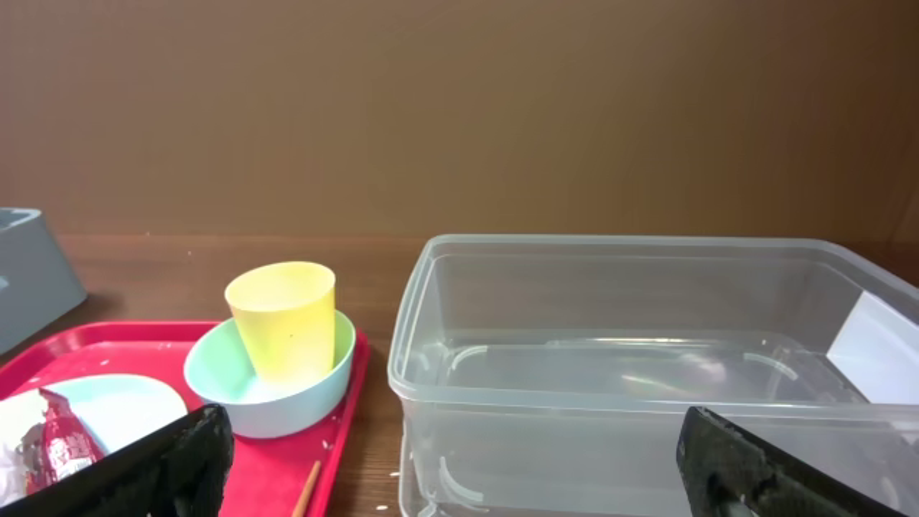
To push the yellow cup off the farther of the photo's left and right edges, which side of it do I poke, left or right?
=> left
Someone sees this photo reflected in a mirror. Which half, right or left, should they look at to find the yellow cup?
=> right
